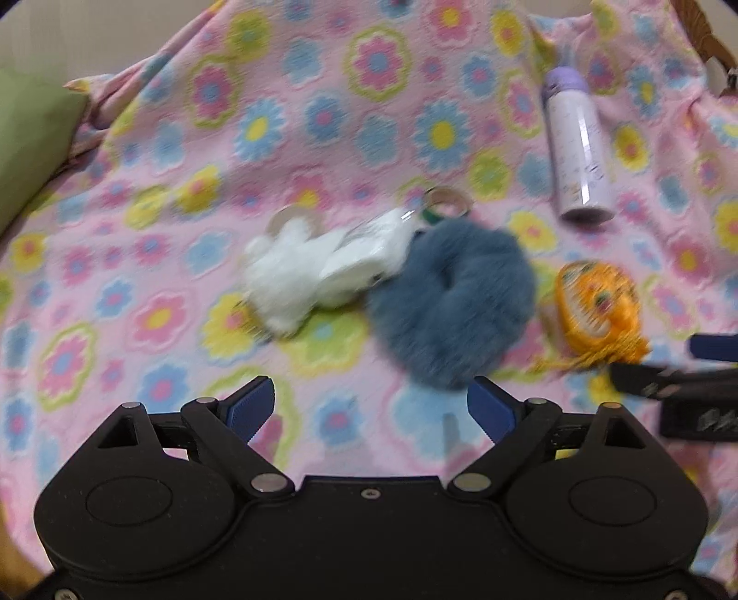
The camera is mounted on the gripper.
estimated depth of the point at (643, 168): 30 centimeters
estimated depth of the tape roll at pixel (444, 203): 33 centimeters
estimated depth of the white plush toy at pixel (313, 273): 22 centimeters
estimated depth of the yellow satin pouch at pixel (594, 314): 18 centimeters
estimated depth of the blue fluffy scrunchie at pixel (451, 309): 18 centimeters
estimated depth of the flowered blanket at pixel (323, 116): 30 centimeters
